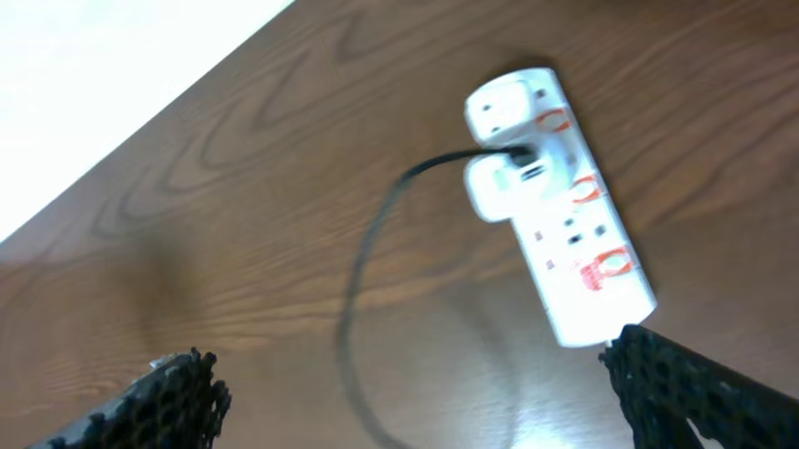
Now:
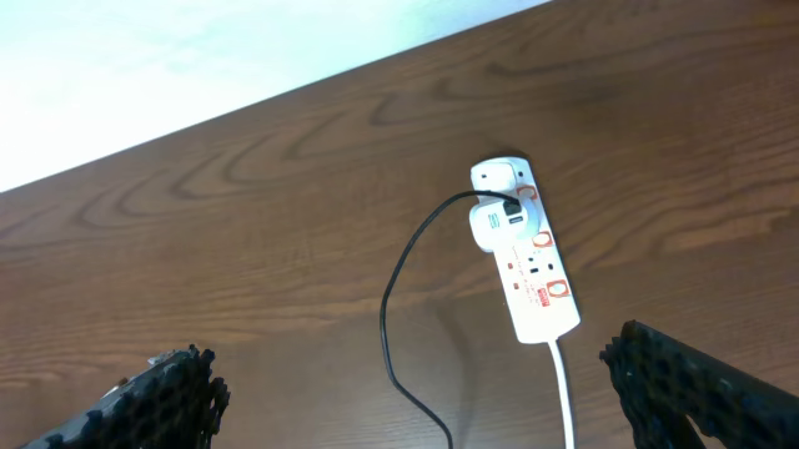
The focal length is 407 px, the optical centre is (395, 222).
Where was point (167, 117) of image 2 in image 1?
[131, 107]
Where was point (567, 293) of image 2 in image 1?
[630, 267]
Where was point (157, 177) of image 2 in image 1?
[146, 175]
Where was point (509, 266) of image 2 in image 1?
[538, 236]
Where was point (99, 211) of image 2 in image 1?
[108, 220]
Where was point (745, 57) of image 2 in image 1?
out of view
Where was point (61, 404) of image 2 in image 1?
hidden
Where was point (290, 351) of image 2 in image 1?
[300, 355]
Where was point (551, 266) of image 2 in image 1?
[601, 229]
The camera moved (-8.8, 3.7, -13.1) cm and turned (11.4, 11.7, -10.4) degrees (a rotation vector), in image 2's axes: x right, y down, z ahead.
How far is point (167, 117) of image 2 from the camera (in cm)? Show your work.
Same point in image 1: (131, 107)
Lens distortion: small
With the camera's turn undone = (131, 107) rotated by (-11.4, -11.7, 10.4) degrees = (35, 121)
Parallax in x = 35 − 167 = -132 px
Pixels from centre = 35 − 395 = -360 px
Depth = (focal length × move right − pixels from centre × move ahead) / parallax = (407 × (-8.8) − (-360) × (-13.1)) / (-132) = (-3581.6 − 4716) / (-132) = -8297.6 / (-132) = 62.9 cm
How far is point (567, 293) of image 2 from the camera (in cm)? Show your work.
Same point in image 1: (630, 267)
Lens distortion: small
With the camera's turn undone = (630, 267) rotated by (-11.4, -11.7, 10.4) degrees = (520, 377)
Parallax in y = 377 − 293 = 84 px
Pixels from centre = 377 − 222 = 155 px
Depth = (focal length × move down − pixels from centre × move ahead) / parallax = (407 × 3.7 − 155 × (-13.1)) / 84 = (1505.9 − (-2030.5)) / 84 = 3536.4 / 84 = 42.1 cm
